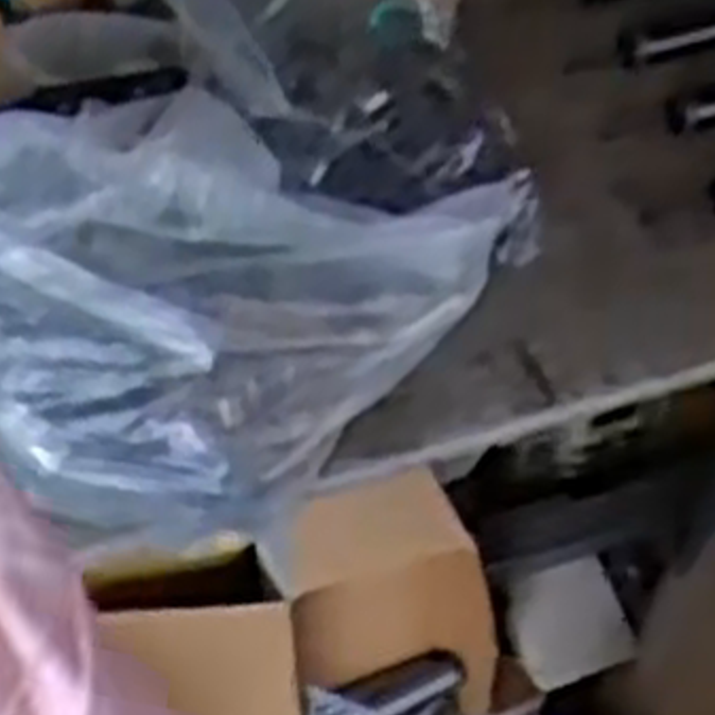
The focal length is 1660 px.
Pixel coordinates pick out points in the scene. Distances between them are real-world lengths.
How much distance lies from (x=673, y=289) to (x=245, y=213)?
220mm

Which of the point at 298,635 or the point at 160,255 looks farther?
the point at 298,635

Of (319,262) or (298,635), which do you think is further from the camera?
(298,635)

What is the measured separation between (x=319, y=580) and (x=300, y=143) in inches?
22.05

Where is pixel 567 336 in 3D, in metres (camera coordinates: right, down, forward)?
(0.091, -0.009, 0.723)

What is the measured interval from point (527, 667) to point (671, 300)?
623 millimetres

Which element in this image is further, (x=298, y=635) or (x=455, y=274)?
(x=298, y=635)

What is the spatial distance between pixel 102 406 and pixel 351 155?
0.450 ft

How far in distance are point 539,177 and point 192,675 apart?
22.20 inches

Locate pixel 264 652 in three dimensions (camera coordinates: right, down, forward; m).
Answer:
(-0.067, 0.210, 1.176)

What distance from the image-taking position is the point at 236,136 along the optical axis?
2.110ft

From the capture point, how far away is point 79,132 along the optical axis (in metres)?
0.614

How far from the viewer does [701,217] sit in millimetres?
753

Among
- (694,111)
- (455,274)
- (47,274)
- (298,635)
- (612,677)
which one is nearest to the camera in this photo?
(47,274)

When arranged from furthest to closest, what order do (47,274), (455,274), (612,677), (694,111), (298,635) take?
(612,677), (298,635), (694,111), (455,274), (47,274)

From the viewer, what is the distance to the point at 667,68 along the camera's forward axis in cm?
79.1

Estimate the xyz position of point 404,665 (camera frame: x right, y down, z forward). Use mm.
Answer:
(36, 237, 1270)

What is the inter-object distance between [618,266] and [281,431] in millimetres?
192

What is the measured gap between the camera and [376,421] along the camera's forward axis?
683mm

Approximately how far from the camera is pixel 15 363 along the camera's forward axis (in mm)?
625

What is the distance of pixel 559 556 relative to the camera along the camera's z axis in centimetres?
132.3

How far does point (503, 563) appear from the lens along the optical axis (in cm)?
130.6

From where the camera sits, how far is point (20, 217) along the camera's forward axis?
60.2 centimetres
